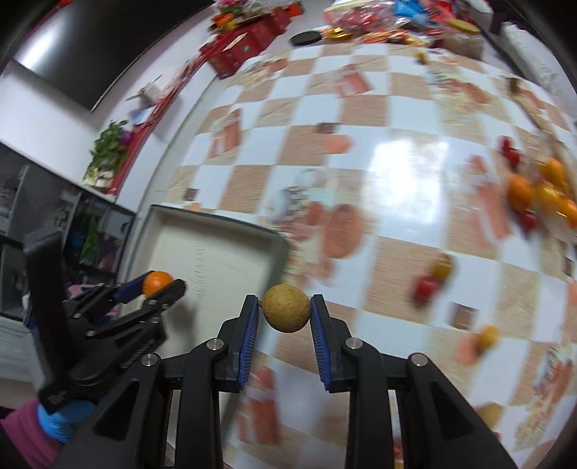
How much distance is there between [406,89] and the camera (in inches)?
8.11

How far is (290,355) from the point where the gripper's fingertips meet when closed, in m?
0.080

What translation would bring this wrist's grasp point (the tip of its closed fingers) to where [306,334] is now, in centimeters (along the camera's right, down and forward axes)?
(1.9, 4.0, 5.2)

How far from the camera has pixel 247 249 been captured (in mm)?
223

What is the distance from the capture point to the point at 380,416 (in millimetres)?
42

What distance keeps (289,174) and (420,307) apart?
0.186 meters

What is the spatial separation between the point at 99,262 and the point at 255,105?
145.9 centimetres

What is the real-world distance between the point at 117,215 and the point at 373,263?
60.67 inches

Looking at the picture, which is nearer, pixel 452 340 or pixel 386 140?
pixel 452 340

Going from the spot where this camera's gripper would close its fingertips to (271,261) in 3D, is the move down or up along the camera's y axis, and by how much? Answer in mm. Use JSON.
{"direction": "up", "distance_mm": 25}

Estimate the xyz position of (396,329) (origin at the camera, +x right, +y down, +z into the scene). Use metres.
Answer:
(0.091, 0.067, 0.153)

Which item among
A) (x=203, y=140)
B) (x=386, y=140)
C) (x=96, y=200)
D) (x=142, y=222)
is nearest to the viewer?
(x=386, y=140)

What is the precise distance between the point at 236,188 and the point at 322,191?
10.9 cm

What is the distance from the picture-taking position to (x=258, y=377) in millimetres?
185

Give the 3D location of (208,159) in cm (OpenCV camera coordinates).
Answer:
(-11.1, -12.9, 29.9)

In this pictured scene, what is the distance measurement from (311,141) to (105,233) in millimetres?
1485

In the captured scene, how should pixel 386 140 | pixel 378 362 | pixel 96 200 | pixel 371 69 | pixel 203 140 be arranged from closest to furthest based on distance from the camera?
1. pixel 378 362
2. pixel 386 140
3. pixel 371 69
4. pixel 203 140
5. pixel 96 200

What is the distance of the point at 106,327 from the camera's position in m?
0.116

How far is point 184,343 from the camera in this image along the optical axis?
0.221 m

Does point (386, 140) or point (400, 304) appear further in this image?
point (386, 140)

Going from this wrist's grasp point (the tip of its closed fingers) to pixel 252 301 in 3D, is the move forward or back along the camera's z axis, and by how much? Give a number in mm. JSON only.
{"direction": "back", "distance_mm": 19}

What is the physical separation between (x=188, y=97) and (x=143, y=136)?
0.505 m

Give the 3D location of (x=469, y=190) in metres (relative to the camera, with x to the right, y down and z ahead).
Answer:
(0.178, -0.053, 0.151)

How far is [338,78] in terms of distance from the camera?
256mm

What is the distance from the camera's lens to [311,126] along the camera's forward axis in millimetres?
245

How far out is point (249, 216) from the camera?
24.1 cm

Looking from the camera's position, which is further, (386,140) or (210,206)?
(210,206)
